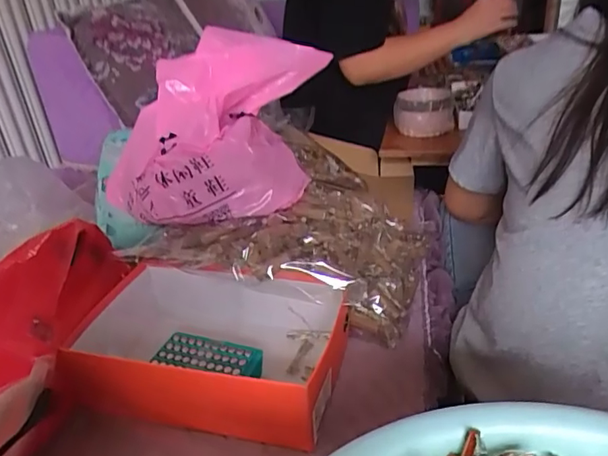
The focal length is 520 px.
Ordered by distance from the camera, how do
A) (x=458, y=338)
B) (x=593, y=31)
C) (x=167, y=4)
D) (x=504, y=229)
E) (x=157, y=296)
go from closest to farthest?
1. (x=593, y=31)
2. (x=504, y=229)
3. (x=458, y=338)
4. (x=157, y=296)
5. (x=167, y=4)

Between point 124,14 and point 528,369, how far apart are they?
110.4cm

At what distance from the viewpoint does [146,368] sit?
0.551 metres

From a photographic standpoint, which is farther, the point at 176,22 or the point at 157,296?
the point at 176,22

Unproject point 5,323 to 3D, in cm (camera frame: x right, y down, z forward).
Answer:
(-35.3, 11.3, 61.3)

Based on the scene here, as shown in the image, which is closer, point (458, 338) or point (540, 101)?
point (540, 101)

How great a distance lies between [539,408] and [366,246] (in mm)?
431

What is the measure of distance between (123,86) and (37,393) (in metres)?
0.802

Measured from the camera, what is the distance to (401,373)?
0.686 meters

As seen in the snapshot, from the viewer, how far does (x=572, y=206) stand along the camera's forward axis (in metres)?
0.530

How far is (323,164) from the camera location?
3.167ft

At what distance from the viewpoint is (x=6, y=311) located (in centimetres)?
61.0

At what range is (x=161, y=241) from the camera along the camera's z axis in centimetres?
73.3

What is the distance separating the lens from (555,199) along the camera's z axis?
542 mm

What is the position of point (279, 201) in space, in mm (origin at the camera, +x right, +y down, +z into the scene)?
(-35, -37, 722)

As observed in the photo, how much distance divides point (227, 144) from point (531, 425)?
0.518m

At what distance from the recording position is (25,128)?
53.07 inches

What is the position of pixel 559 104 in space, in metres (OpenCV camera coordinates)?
(0.272, -0.132, 0.551)

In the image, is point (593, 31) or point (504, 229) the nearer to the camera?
point (593, 31)

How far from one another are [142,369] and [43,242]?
0.621 ft

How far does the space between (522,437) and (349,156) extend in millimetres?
923

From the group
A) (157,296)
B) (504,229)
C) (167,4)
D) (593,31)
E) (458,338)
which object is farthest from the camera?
(167,4)

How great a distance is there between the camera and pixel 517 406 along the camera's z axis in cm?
34.0
